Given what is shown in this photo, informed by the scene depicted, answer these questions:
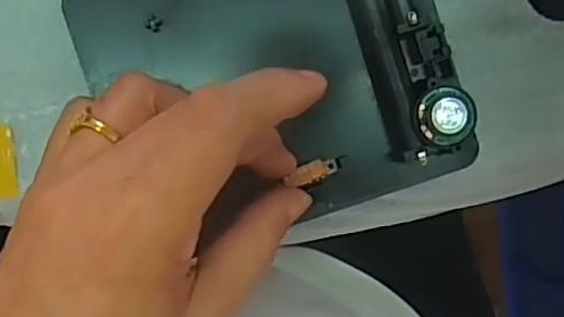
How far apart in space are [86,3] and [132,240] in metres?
0.113

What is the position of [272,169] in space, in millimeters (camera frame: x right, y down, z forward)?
(-3, 4, 229)

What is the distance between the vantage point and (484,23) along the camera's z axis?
0.817ft

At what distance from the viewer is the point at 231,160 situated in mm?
177

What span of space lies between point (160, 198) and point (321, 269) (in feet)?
0.814

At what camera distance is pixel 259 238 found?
21.5cm

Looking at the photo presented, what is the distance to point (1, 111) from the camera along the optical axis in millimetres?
240

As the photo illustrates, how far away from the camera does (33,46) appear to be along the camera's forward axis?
0.239 meters

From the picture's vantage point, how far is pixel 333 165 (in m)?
0.239

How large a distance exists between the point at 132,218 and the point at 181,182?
1.6 centimetres

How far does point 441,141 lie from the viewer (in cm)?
23.0

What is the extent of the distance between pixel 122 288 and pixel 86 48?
0.360 feet

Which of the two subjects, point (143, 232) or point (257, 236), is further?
point (257, 236)

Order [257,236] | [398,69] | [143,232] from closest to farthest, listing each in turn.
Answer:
[143,232]
[257,236]
[398,69]

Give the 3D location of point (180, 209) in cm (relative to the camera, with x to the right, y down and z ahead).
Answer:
(-2.6, 1.3, 16.7)

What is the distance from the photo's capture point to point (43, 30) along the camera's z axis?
0.785ft

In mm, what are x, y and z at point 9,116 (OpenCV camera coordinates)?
(-102, -16, 240)

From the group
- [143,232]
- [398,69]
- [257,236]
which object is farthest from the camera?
[398,69]

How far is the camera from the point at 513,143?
25.3cm

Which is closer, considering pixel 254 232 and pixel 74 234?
pixel 74 234

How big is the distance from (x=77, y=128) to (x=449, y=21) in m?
0.146

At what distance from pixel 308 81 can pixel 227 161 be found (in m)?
0.041

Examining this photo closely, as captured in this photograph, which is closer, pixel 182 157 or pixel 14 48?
pixel 182 157
